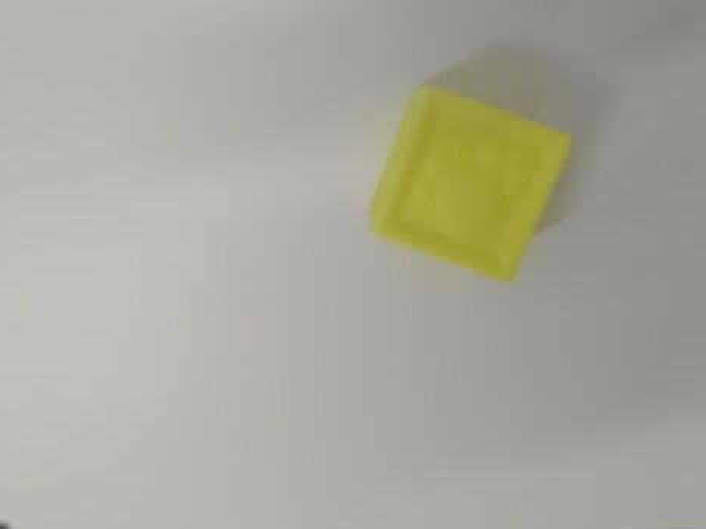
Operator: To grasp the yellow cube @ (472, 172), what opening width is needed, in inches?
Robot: about 2 inches
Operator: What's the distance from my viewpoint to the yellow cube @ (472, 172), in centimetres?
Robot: about 27 centimetres
